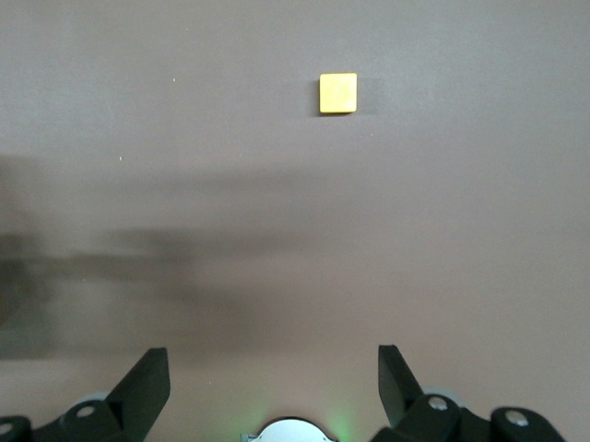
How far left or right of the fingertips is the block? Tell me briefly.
Roughly 68 mm to the right.
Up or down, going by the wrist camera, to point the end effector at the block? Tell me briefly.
Up from the camera's view.
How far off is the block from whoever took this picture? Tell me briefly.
About 482 mm.
